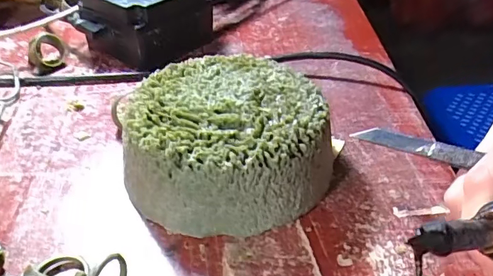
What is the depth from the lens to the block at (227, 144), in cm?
23.6
